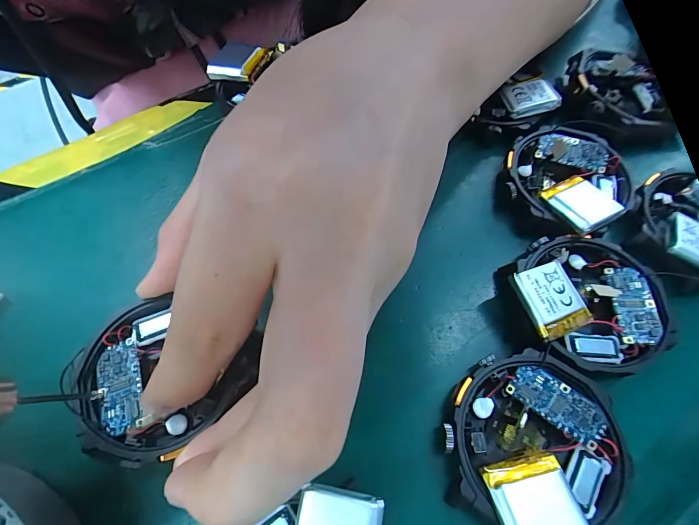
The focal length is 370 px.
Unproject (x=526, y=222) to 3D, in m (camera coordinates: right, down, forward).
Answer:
(0.069, -0.016, 0.142)

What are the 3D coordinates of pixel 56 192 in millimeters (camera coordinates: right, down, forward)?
(-122, -29, 152)

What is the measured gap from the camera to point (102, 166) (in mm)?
157

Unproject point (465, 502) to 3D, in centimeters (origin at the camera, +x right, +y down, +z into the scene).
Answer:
(3.2, 6.5, 9.9)

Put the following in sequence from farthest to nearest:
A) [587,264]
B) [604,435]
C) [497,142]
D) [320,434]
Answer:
[497,142]
[587,264]
[604,435]
[320,434]

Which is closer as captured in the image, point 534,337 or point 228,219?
point 228,219

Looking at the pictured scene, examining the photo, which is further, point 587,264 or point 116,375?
point 587,264

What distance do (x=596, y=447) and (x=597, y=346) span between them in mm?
31

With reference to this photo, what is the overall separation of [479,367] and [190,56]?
1.030ft

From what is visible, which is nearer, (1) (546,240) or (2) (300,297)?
(2) (300,297)

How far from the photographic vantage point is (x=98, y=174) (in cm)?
15.6

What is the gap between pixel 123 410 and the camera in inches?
4.25

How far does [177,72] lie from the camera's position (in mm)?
292

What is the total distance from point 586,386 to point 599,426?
11 mm

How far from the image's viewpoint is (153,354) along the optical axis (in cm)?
11.7

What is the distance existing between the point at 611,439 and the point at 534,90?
140 mm

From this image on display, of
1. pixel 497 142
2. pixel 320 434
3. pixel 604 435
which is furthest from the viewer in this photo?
pixel 497 142

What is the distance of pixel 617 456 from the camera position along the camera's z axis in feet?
0.338

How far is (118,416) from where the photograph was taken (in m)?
0.107

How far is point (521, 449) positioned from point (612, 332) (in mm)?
52

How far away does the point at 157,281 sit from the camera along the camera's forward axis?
0.116 m

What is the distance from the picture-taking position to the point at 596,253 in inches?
5.32

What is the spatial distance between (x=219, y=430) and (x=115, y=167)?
12.6 cm
